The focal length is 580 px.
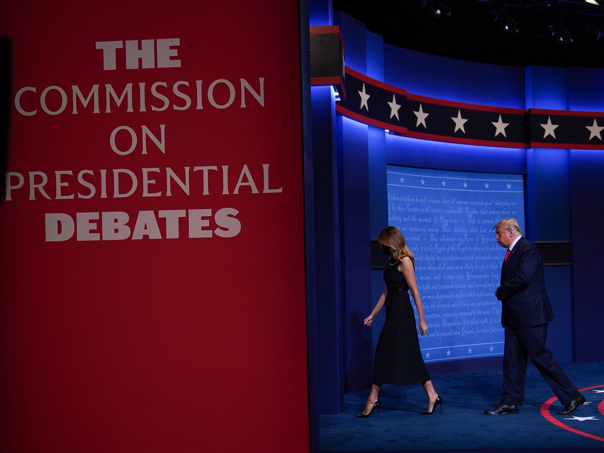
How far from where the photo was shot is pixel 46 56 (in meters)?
1.38

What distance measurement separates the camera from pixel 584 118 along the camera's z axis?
810 centimetres

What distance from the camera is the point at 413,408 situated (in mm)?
5337

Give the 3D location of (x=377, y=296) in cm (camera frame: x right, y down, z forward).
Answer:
(88, 81, 676)

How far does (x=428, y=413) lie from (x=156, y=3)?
445 centimetres

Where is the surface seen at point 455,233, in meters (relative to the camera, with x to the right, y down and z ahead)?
(2.00, 0.09, 7.67)

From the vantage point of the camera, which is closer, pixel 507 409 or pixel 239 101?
pixel 239 101

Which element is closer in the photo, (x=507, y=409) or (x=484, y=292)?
(x=507, y=409)

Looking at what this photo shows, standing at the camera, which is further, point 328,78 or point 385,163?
point 385,163

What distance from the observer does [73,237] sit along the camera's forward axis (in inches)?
53.8

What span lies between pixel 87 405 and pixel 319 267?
394 cm

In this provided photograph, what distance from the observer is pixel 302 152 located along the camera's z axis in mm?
1336

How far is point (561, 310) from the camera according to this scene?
802 cm

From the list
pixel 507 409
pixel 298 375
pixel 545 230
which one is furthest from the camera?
pixel 545 230

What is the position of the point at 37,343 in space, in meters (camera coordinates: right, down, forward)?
(-0.61, 0.27, 1.35)

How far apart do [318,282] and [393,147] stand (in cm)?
266

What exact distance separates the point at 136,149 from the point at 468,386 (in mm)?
5820

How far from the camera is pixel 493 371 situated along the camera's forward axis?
7464 millimetres

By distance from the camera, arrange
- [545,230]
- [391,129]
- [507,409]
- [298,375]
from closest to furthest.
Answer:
[298,375] → [507,409] → [391,129] → [545,230]

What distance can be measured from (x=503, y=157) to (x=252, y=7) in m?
7.32

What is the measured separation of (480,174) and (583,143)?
4.96ft

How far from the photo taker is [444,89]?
25.5 ft

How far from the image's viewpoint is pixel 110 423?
1353 millimetres
